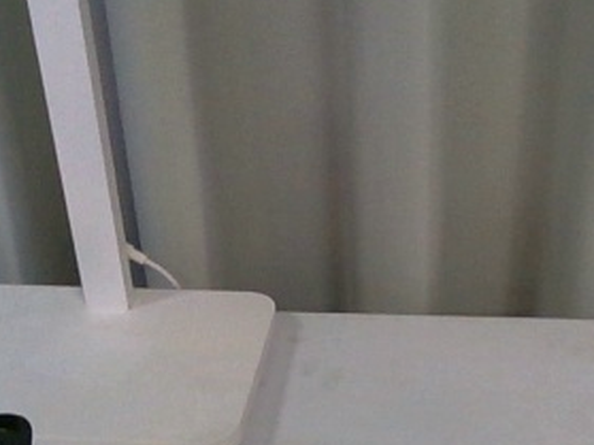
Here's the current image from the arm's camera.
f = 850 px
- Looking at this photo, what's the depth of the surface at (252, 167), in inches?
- 23.6 inches
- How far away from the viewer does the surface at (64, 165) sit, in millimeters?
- 496 millimeters
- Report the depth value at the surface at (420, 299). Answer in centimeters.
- 59.8 centimeters
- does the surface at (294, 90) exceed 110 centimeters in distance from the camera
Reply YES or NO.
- NO
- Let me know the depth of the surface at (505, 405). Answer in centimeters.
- 45.1 centimeters
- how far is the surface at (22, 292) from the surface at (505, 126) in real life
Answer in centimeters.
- 33.7 centimeters
